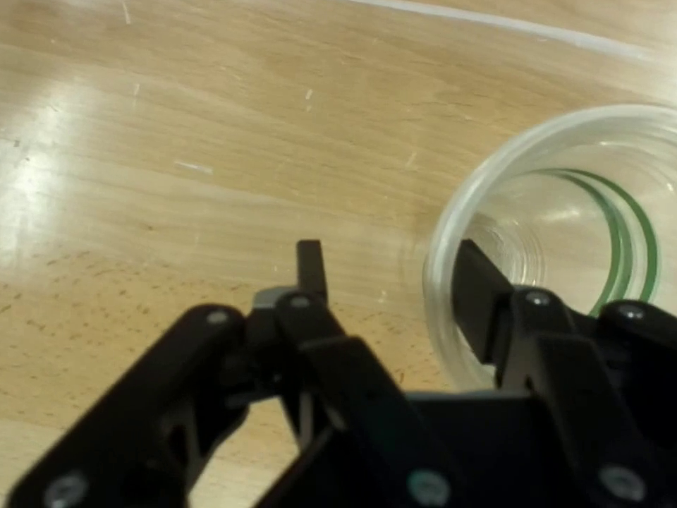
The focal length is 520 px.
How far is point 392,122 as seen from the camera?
24.7 centimetres

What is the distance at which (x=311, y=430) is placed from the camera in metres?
0.10

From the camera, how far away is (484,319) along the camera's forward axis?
0.14m

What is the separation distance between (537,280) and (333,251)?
98mm

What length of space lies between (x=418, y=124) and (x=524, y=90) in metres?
0.05

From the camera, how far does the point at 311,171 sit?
9.60 inches

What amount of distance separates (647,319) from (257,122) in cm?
17.8

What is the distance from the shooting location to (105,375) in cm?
23.8

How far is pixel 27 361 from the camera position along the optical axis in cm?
23.4

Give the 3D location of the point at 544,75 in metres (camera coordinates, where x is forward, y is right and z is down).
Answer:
(0.253, 0.097, -0.085)

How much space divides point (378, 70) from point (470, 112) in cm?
4.8

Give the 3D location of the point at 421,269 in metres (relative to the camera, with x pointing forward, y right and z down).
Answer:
(0.251, 0.039, 0.007)

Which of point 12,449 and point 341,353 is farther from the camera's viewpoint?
point 12,449

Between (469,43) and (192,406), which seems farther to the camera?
(469,43)

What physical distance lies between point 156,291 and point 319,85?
0.12 meters

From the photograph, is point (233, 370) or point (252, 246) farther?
point (252, 246)

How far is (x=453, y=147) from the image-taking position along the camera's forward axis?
0.25 metres

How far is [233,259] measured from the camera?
9.51 inches

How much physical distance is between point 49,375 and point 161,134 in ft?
0.41

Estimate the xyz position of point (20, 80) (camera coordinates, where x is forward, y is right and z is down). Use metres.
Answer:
(0.229, -0.146, -0.079)

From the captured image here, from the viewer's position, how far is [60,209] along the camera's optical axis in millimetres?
233
